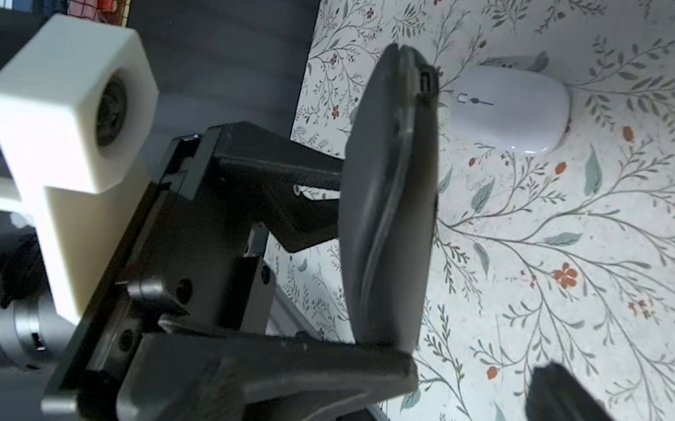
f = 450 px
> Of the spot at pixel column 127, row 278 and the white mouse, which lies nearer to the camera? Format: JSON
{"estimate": "spot at pixel column 127, row 278"}
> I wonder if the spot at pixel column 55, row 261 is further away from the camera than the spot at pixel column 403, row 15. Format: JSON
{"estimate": false}
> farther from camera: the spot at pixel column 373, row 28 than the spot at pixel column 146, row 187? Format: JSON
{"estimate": true}
